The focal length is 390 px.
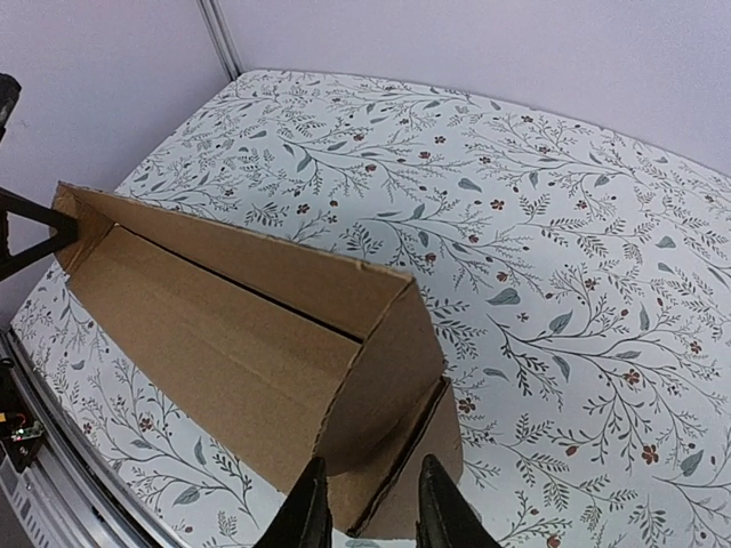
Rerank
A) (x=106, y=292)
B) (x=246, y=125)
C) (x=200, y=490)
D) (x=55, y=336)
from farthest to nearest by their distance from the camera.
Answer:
(x=246, y=125) > (x=55, y=336) > (x=200, y=490) > (x=106, y=292)

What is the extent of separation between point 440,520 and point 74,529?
45.6 cm

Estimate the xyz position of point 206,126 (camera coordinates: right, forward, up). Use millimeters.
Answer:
(-301, 651, 272)

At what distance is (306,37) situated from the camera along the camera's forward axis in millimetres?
637

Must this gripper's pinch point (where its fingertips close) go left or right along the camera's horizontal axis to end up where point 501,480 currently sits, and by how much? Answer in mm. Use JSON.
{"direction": "right", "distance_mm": 108}

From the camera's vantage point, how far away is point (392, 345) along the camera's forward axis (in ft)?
0.299

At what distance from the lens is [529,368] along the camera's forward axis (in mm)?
323

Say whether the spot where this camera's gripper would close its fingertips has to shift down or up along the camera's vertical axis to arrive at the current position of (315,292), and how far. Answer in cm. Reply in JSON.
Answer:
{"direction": "up", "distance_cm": 4.6}

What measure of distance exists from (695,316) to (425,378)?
38.7 centimetres

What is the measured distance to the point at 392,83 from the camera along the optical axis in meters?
0.626

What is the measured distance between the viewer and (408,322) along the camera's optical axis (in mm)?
91

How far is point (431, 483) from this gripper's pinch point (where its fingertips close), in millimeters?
22

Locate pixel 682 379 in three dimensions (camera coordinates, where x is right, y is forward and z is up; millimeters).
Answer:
(305, 282, -104)

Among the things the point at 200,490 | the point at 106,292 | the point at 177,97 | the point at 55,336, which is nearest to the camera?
the point at 106,292

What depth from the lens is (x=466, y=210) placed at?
1.434ft

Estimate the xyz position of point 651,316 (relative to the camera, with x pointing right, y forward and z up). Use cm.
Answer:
(29.1, 32.4, -4.6)

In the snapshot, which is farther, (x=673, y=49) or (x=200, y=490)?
(x=673, y=49)

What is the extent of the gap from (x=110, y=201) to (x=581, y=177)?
19.71 inches

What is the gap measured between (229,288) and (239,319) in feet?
0.058

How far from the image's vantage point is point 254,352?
14.7cm

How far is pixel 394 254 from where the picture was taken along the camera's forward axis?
0.416 meters

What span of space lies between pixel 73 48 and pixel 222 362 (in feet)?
2.207

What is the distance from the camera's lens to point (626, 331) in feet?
1.058

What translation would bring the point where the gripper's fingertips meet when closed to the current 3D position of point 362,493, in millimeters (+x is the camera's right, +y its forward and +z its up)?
(-3, 14, -16)

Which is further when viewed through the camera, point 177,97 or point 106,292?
point 177,97

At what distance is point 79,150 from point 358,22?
1.766 ft

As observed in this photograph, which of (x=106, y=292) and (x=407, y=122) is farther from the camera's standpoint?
(x=407, y=122)
